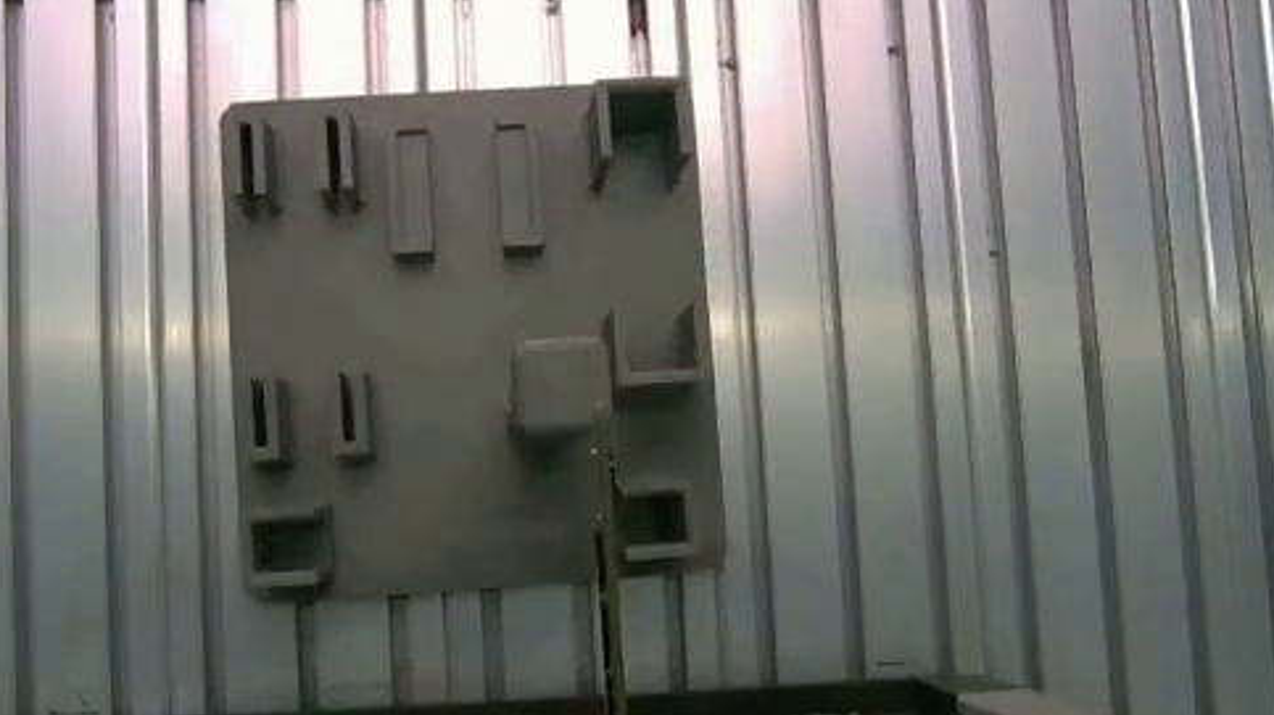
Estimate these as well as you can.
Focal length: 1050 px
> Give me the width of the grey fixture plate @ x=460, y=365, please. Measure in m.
around 0.202 m
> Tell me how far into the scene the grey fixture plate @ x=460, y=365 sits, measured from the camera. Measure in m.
around 0.450 m
